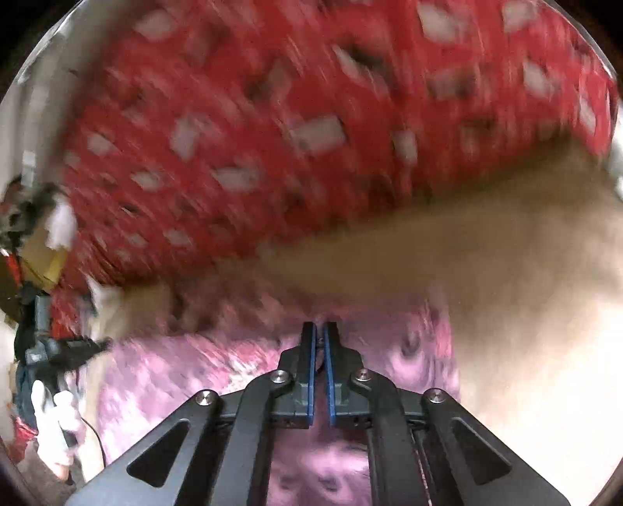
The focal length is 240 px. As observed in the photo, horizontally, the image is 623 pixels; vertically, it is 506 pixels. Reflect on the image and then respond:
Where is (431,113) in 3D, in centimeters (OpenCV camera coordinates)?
(8.7, -11.4, 13.7)

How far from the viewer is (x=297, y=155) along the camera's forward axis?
18.1 centimetres

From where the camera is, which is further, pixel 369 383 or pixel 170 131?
pixel 170 131

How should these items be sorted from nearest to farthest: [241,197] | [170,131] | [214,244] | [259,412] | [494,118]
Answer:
[259,412], [494,118], [170,131], [241,197], [214,244]

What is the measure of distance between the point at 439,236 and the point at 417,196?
51mm

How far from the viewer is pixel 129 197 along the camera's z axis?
0.22m

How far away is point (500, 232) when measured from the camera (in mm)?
127

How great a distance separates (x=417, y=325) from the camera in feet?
0.40

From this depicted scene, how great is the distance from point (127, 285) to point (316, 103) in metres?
0.52

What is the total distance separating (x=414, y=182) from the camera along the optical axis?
192 millimetres

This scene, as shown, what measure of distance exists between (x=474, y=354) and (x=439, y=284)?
5.0 centimetres

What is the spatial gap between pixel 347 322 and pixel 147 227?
0.936 feet

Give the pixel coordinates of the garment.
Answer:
[195, 374]

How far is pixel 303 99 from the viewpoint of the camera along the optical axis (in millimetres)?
141

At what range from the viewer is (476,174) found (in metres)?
0.17

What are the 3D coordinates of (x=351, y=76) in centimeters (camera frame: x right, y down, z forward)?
(2.5, -12.8, 12.4)

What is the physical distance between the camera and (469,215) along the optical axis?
14.8cm

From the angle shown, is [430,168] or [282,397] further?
[430,168]
